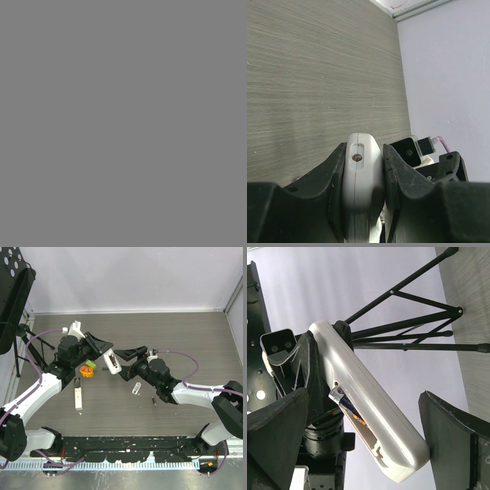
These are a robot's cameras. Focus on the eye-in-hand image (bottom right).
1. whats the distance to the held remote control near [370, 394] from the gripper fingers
1.3 centimeters
